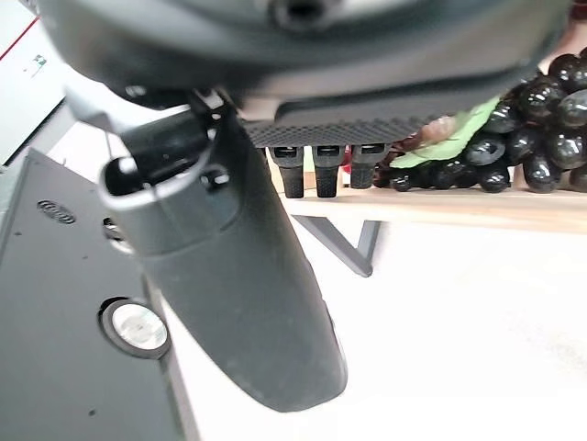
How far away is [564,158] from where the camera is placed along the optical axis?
6.73 inches

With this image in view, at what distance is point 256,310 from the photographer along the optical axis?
0.226 feet

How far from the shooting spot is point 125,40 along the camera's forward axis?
0.04m

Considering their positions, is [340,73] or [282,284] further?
[282,284]

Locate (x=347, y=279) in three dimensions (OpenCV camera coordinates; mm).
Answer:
(113, 105, 571)

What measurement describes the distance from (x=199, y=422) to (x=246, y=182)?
72.1cm

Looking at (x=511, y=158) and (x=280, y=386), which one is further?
(x=511, y=158)

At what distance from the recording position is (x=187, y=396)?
650 mm

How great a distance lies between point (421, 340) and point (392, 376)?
7.6cm

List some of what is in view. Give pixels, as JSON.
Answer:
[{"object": "dark grapes", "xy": [537, 136]}]

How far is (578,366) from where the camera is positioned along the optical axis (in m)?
0.35

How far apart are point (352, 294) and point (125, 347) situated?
55.3 cm

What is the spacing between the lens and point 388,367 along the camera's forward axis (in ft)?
1.52

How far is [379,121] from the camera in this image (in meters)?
0.06

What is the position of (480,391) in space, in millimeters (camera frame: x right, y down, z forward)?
(266, 231, 392)

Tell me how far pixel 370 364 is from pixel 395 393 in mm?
56

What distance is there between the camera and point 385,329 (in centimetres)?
49.2

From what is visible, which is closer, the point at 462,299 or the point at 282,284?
the point at 282,284
